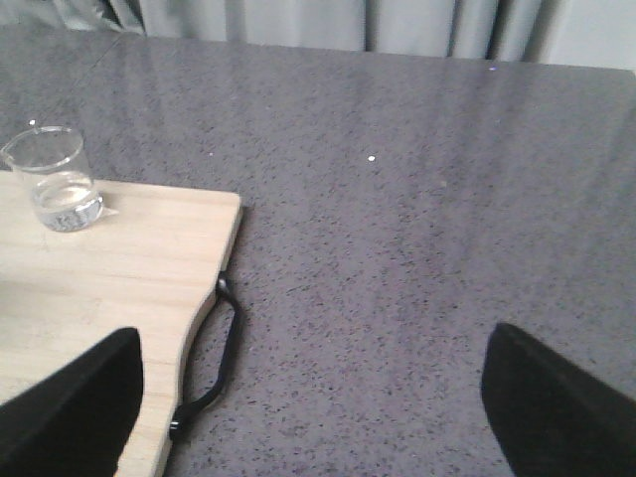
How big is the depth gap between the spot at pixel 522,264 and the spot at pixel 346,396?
8.7 centimeters

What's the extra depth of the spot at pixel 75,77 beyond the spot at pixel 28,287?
24.0 centimeters

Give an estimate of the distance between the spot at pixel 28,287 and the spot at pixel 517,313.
32.9 centimeters

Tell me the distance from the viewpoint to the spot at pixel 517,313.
34.4 centimeters

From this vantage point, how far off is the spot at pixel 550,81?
61.0 centimeters

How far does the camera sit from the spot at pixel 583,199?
44.2 centimeters

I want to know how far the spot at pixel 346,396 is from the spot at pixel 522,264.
18.0 centimeters

